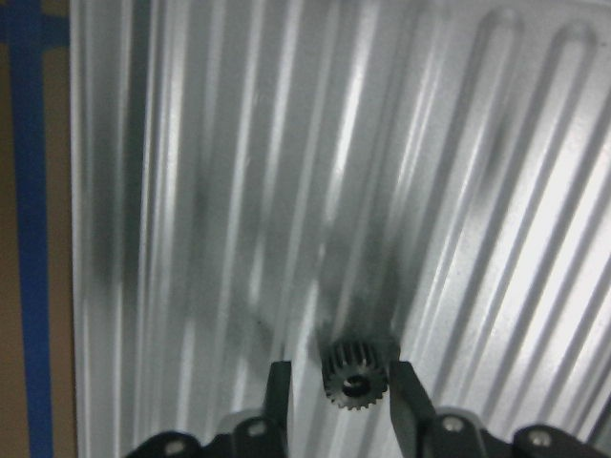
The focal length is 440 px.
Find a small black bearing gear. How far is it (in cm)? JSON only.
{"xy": [355, 381], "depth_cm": 14.9}
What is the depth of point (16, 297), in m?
0.155
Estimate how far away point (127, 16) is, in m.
0.121
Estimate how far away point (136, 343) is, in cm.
15.9
